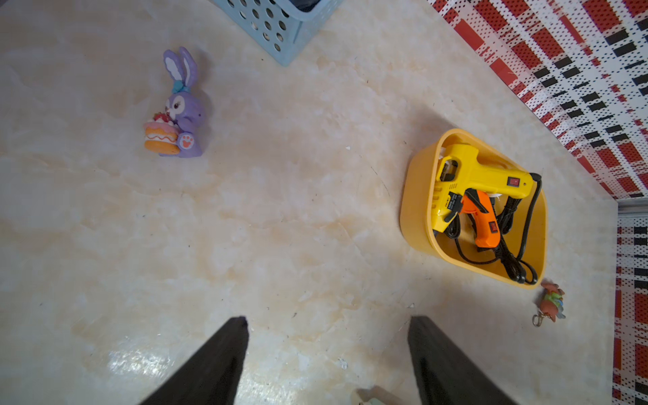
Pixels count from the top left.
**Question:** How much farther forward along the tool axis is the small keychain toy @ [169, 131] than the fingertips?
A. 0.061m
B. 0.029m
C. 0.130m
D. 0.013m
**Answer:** C. 0.130m

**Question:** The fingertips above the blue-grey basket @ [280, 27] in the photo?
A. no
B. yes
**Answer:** A. no

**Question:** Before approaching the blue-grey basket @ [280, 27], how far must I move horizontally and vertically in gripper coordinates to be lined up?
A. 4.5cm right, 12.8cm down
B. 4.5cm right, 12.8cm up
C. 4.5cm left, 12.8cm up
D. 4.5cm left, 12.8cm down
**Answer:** C. 4.5cm left, 12.8cm up

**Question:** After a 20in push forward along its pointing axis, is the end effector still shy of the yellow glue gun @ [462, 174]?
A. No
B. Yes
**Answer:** A. No

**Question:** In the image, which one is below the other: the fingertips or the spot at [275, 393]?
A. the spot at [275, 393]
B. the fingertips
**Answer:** A. the spot at [275, 393]

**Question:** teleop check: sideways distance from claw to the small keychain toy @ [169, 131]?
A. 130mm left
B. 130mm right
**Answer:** A. 130mm left

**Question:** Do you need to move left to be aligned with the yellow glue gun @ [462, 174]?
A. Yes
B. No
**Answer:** B. No

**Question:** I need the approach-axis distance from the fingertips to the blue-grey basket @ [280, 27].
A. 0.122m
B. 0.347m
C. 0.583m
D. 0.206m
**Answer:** D. 0.206m

